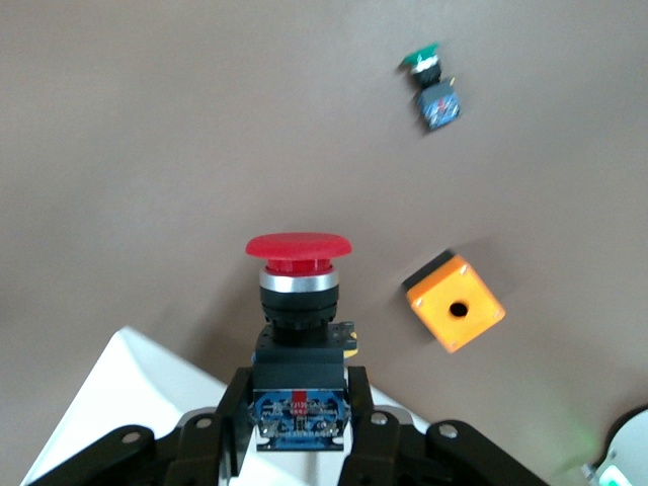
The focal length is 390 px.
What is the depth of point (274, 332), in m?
0.15
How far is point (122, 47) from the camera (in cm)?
41.5
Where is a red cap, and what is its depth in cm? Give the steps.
Position in the image: (294, 253)
Opposite edges: (249, 254), (346, 254)
Apparent span = 346 - 249 = 97 px
Physical span ≈ 3.6 cm
Distance = focal length * physical span / apparent span = 390 * 3.6 / 97 = 14.5 cm
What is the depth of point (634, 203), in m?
0.45
